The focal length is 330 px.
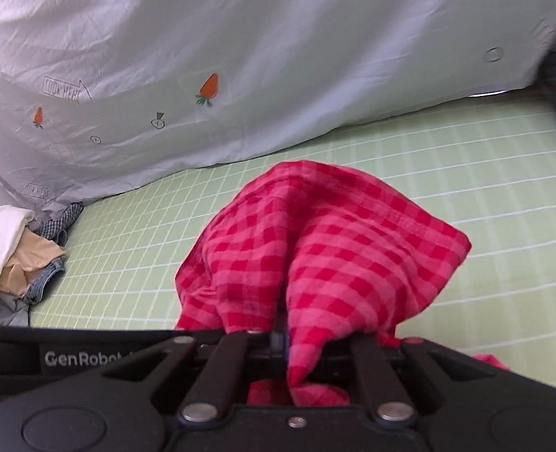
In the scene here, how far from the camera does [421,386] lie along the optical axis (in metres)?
0.068

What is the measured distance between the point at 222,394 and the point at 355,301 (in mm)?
52

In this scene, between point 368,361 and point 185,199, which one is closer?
point 368,361

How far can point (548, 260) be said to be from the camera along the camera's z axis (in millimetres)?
225

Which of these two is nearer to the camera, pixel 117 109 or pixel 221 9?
pixel 221 9

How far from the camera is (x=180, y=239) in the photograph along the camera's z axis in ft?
1.629

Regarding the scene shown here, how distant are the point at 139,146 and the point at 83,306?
1.074ft

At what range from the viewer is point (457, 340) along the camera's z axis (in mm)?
226

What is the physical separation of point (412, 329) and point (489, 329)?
0.212 ft

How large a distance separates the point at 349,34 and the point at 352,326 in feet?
1.357

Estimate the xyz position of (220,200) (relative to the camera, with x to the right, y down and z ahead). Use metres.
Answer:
(-0.090, -0.041, 0.527)

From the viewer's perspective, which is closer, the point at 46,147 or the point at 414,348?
the point at 414,348

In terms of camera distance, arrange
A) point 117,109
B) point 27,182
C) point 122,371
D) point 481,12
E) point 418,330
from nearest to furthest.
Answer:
1. point 122,371
2. point 418,330
3. point 481,12
4. point 117,109
5. point 27,182

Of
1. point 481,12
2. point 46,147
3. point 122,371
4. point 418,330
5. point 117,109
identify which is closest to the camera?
point 122,371

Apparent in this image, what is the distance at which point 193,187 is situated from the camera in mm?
603

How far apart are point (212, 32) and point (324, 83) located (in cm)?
17.9

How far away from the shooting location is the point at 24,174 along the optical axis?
783mm

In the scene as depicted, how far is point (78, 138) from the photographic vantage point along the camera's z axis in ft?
2.093

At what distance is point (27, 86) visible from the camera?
0.524 metres

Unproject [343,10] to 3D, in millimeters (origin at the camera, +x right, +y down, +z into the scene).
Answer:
(79, -276, 363)

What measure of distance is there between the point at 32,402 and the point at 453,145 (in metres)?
0.453

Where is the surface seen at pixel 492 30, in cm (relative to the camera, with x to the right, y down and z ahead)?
(27.9, -26.5, 32.7)

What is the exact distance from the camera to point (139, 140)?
2.019ft
